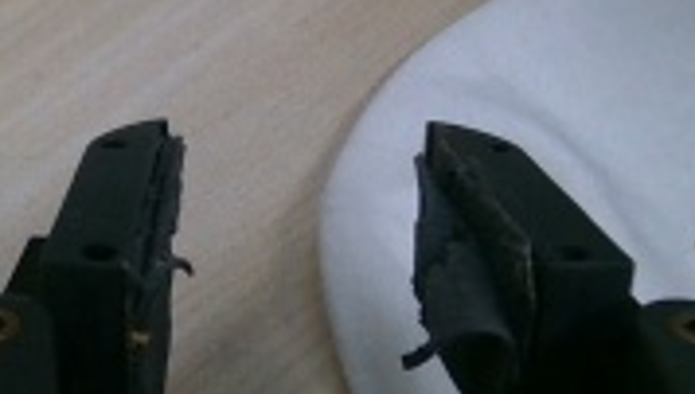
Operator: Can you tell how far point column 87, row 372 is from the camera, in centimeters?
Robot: Its depth is about 7.3 cm.
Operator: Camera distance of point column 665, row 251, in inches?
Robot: Estimated at 6.0 in.
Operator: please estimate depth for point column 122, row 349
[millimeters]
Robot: The camera is 73 mm from point column 122, row 349.
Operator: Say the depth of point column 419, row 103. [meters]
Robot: About 0.149 m.
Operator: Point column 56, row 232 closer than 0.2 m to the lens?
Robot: yes
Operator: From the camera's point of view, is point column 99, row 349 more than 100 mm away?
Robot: no
